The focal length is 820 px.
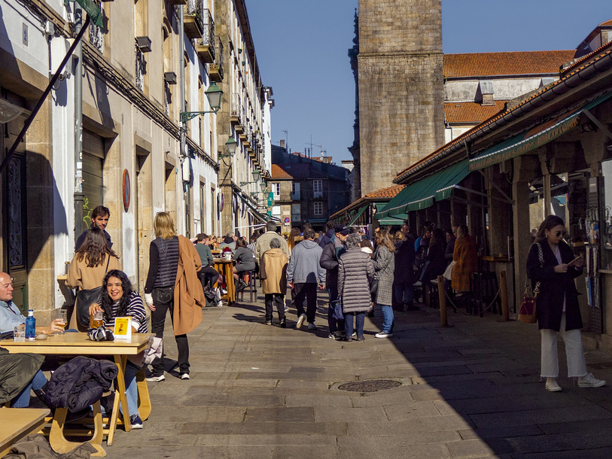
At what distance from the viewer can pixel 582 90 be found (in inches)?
381

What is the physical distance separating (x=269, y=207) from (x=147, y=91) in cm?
4186

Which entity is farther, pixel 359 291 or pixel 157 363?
pixel 359 291

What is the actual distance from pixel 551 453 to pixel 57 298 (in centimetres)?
677

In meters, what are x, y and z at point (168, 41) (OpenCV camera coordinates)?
(-3.22, -4.43, 19.48)

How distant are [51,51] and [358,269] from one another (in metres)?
5.28

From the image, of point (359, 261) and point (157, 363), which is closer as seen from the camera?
point (157, 363)

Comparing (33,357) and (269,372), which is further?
(269,372)

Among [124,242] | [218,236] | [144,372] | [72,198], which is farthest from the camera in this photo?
[218,236]

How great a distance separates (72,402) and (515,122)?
8750 millimetres

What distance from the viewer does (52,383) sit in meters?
6.12

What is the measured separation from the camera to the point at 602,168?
33.6 ft

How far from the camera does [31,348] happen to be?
6.44 metres

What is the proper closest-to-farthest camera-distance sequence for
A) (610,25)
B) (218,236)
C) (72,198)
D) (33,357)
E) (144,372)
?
(33,357) < (144,372) < (72,198) < (218,236) < (610,25)

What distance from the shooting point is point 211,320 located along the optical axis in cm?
1585

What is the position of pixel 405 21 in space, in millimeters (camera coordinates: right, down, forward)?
(5942, -12425, 48725)

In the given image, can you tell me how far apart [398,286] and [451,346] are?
6.22 metres

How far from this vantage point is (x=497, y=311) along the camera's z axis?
15664mm

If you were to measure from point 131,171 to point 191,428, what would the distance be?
8.81 meters

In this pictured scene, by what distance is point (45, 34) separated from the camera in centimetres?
977

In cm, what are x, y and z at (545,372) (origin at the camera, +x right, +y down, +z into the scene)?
(234, 139, 796)

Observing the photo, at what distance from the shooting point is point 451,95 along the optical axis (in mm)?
59679

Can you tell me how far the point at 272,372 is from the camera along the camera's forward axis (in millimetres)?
9817
